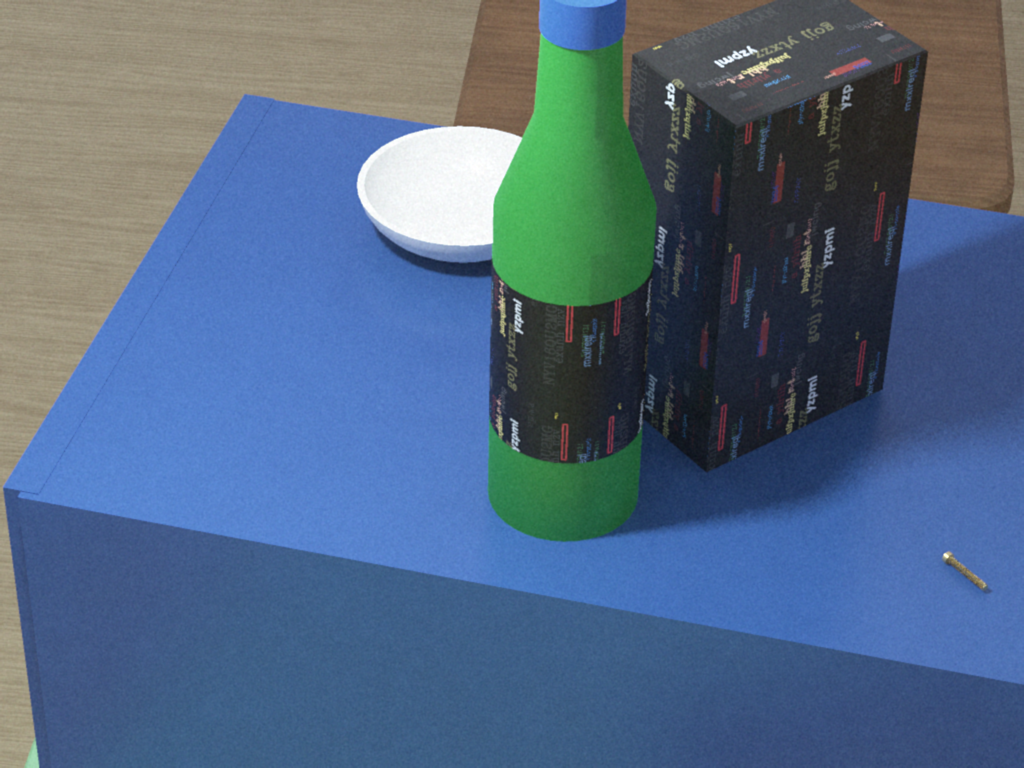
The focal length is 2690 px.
[INFO] more remote of the box located at column 773, row 217 and the bowl located at column 438, row 190: the bowl
[INFO] point-to-point distance the spot at column 504, row 569–the box located at column 773, row 217: 0.170 m
[INFO] d(the bolt located at column 963, row 570, the bottle located at column 571, row 291): 0.195 m
[INFO] real distance the spot at column 22, row 742 to the bowl located at column 438, row 190: 1.127 m
